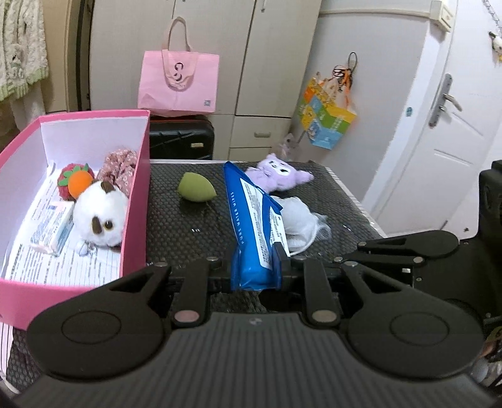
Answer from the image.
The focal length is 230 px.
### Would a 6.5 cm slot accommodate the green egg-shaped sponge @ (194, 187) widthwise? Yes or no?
Yes.

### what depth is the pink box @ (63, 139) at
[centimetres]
27 cm.

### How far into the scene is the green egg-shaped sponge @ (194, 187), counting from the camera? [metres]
0.31 m.

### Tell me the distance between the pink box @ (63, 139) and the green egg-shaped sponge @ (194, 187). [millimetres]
234 mm.

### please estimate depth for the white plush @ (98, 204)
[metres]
0.19 m.

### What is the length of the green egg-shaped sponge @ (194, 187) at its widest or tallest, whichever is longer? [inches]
2 in.

